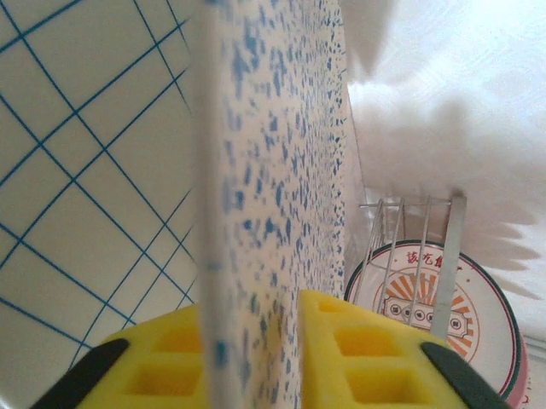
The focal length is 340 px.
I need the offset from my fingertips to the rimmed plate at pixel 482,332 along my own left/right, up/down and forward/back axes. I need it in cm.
Right by 21.6 cm; down by 21.5 cm; forward by 16.9 cm.
